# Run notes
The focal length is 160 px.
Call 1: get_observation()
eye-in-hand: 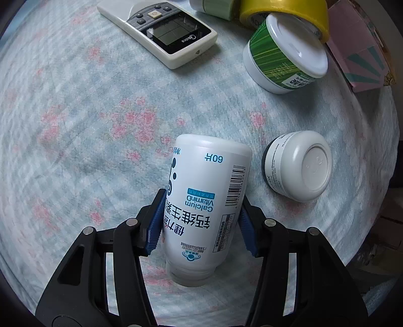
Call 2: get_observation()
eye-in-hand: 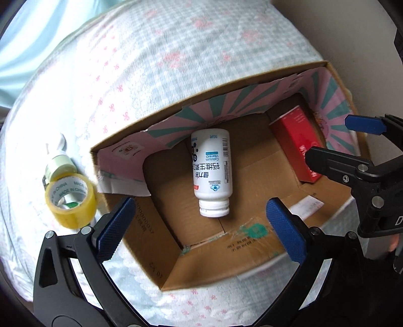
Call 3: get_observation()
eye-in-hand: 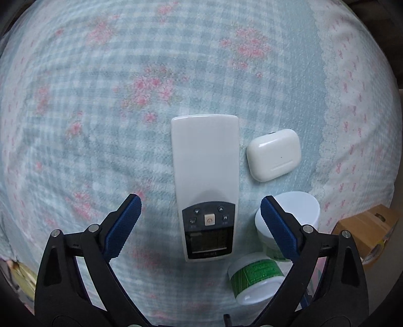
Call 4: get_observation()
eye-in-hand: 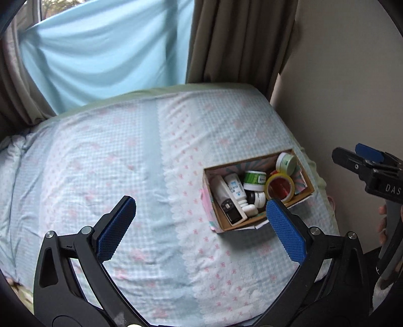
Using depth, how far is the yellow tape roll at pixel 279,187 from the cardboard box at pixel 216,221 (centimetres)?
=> 24.1
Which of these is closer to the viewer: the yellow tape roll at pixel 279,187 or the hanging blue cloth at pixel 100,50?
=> yellow tape roll
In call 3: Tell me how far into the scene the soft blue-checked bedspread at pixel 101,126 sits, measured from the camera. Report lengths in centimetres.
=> 10.5
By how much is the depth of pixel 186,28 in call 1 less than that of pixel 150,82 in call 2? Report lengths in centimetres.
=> 13.1
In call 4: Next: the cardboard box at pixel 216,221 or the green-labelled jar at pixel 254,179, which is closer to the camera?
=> cardboard box
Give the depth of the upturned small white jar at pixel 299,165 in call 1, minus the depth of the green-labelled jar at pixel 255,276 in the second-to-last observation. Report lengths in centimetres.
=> -3.6
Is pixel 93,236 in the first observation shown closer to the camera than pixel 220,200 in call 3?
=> yes
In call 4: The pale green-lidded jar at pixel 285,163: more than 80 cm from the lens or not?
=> no
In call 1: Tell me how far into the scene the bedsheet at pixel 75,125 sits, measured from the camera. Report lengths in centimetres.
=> 9.9
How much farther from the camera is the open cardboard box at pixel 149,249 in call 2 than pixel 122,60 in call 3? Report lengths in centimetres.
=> 4.8
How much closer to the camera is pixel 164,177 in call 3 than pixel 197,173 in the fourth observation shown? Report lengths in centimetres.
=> 41.1
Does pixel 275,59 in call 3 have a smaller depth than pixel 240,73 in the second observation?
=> yes
